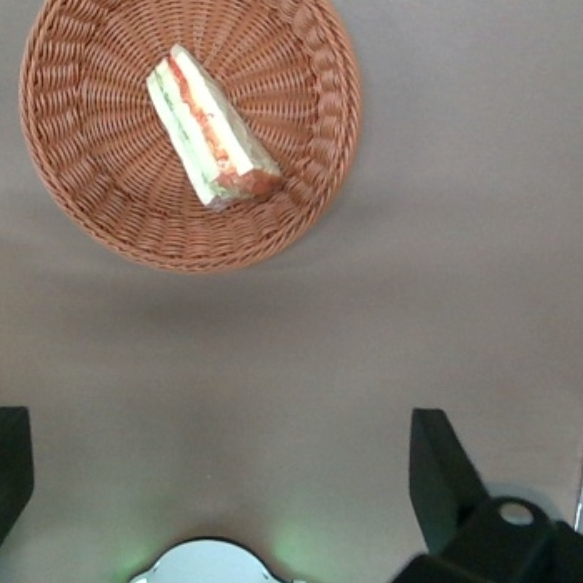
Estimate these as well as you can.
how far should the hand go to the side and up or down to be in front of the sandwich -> 37 millimeters to the left; 60 millimeters up
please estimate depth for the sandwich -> 510 millimeters
